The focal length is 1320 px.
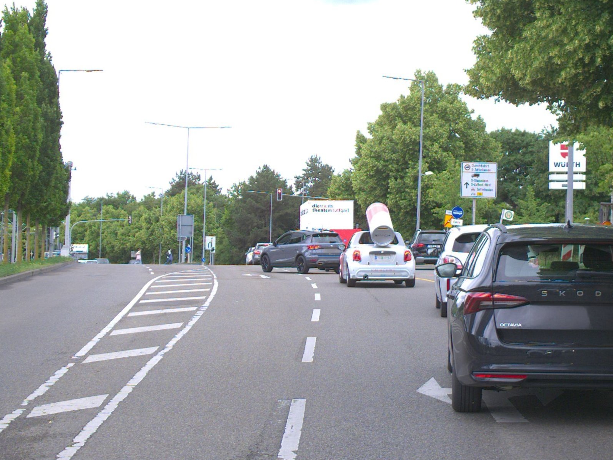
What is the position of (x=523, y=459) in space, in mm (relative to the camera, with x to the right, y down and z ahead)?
(1388, 1457, 8447)

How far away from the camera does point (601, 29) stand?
2094 cm

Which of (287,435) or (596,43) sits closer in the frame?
(287,435)

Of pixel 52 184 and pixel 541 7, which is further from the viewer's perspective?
pixel 52 184

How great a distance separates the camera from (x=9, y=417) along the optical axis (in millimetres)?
10029

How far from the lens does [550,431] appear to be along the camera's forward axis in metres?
9.45

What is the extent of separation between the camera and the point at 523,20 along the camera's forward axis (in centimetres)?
2411

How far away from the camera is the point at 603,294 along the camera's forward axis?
8.90 m

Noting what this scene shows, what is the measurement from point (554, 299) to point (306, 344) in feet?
24.1

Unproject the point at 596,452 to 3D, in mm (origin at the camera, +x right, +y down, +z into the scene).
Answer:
(1877, 1435, 8555)

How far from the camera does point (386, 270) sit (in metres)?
32.4

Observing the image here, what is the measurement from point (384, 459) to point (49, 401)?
3641 millimetres

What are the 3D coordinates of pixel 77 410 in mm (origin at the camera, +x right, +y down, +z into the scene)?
(-1810, 1416, 10443)

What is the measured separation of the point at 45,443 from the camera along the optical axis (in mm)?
8963

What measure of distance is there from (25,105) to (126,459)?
34.4 metres

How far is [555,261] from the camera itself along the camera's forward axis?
9117mm

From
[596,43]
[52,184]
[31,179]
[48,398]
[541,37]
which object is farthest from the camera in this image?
[52,184]

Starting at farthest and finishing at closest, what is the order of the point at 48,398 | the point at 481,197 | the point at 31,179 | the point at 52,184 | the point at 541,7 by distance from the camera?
1. the point at 481,197
2. the point at 52,184
3. the point at 31,179
4. the point at 541,7
5. the point at 48,398

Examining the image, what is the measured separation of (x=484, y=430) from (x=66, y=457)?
9.89 feet

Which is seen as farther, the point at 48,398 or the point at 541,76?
the point at 541,76

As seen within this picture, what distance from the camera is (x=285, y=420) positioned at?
989cm

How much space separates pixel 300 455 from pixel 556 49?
1506 centimetres

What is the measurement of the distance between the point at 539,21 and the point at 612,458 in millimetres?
16609
